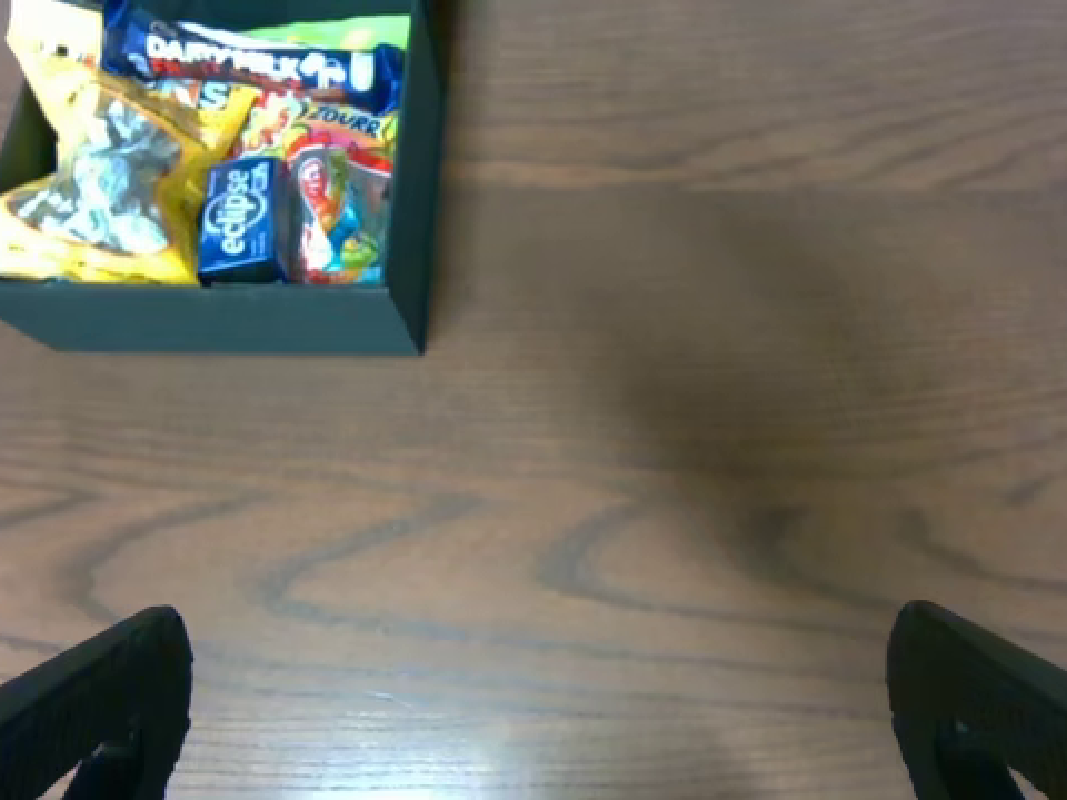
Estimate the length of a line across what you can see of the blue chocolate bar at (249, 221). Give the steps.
Actual size ≈ 4.3 cm
Edges: (201, 221), (292, 221)
Size in pixels = 292 - 201 = 91 px
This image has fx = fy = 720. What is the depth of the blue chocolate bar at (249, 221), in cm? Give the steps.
Distance from the camera = focal length * actual size / size in pixels = 720 * 4.3 / 91 = 34.0 cm
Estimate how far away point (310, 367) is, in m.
0.380
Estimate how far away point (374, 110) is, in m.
0.375
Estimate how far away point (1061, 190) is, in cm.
39.6
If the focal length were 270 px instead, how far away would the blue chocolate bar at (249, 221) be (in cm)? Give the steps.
Distance from the camera = focal length * actual size / size in pixels = 270 * 4.3 / 91 = 12.8 cm
